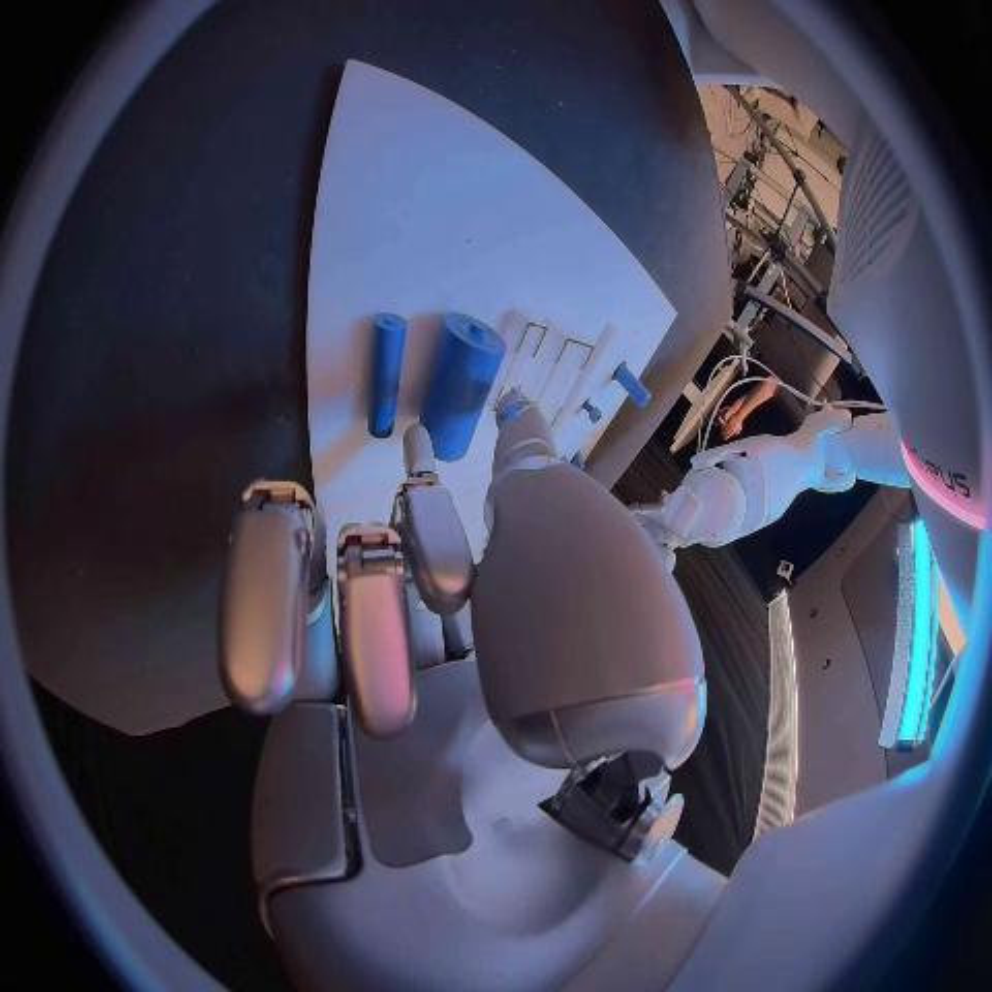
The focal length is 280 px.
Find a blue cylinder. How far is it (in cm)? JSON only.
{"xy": [470, 352], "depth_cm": 11.8}
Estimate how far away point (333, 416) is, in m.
0.12
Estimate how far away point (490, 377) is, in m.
0.13
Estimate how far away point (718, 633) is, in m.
1.37
